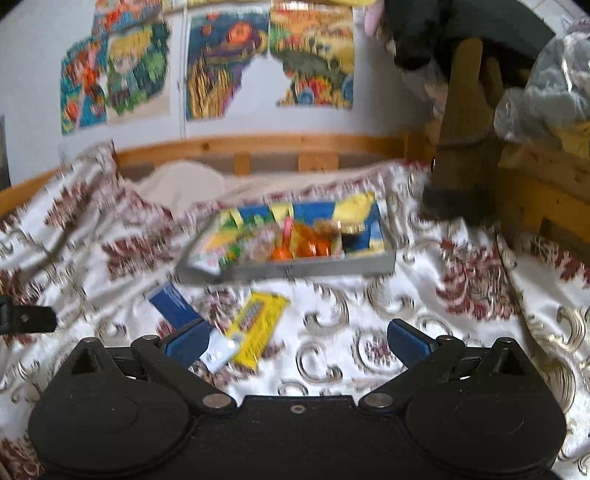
Could you tell me how far apart the surface at (355,80) and the surface at (86,349) really are?
1) 20.7 inches 2) 34.7 inches
Answer: 2)
So how far away from us is the surface at (70,187) in this picture?
1) 11.3 inches 2) 18.7 inches 3) 6.9 inches
Answer: 2)
Which has more distance from the camera: the surface at (146,130) or the surface at (462,258)?
1) the surface at (146,130) 2) the surface at (462,258)
Answer: 1)
distance from camera to the surface at (256,39)?
1) 24.8 inches 2) 15.4 inches 3) 5.9 inches 4) 9.5 inches
Answer: 1)
Need depth of the surface at (345,109) from the camera.
1) 29.4 inches 2) 103.9 inches 3) 55.2 inches
Answer: 1)
How much distance separates the camera from the surface at (355,80)?
1) 53.7 inches 2) 27.7 inches
Answer: 2)
